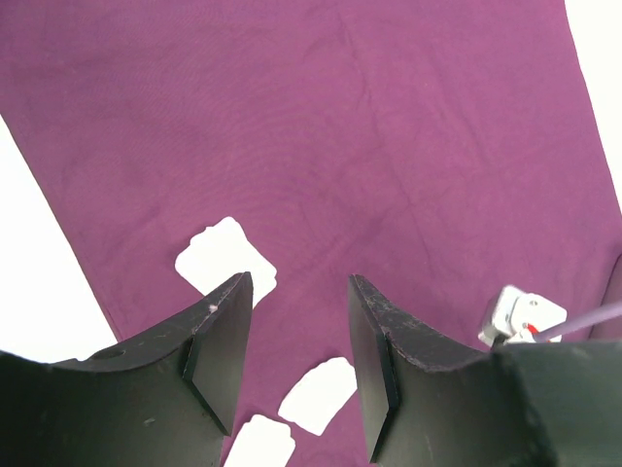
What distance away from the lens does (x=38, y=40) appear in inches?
11.39

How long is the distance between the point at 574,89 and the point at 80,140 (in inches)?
21.80

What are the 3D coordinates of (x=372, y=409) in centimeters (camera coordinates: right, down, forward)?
(1.4, 4.1, 9.1)

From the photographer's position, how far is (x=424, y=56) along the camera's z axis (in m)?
0.402

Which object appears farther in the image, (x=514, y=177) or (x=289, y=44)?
(x=514, y=177)

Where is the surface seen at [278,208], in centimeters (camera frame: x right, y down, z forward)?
(-3.3, -2.8, 35.2)

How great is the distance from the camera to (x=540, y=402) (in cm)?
3.1

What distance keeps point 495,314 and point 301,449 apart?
0.750 ft

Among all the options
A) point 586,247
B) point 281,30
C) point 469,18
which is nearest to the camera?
point 281,30

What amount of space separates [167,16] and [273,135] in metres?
0.132

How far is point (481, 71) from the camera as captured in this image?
0.426 m

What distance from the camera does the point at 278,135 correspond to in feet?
1.155

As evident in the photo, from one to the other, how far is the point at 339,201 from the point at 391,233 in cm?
6.5

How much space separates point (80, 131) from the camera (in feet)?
0.981

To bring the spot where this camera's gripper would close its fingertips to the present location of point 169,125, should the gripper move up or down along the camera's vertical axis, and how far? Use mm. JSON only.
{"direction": "up", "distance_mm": 112}

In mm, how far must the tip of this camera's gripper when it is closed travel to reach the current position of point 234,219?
204

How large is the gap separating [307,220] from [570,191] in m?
0.350

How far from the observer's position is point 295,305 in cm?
35.8

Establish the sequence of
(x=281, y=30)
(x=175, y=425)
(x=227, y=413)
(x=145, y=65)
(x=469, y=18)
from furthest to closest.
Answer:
(x=469, y=18) > (x=281, y=30) > (x=145, y=65) > (x=227, y=413) > (x=175, y=425)

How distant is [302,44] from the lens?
359mm

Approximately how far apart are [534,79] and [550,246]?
0.665ft

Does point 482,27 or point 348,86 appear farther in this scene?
point 482,27

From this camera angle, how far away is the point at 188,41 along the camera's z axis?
1.066 ft

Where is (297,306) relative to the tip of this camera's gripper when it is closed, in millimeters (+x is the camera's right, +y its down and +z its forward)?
(-9, 48, 209)

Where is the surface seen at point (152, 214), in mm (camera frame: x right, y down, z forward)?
(-135, -20, 317)

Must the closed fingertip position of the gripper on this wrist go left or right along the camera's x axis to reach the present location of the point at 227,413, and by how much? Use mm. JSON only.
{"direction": "left", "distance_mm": 19}

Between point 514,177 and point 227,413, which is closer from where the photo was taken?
point 227,413
